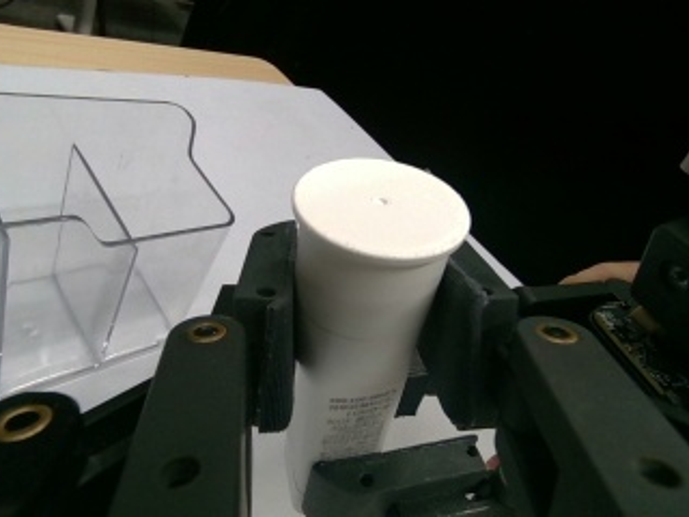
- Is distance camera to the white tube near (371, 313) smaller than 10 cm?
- Yes
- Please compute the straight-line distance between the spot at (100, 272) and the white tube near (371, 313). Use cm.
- Approx. 11.4 cm
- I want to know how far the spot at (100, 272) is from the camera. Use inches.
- Approx. 6.2 in
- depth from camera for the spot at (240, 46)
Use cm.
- Approx. 121.9 cm
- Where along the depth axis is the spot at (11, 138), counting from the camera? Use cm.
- Approx. 16.3 cm
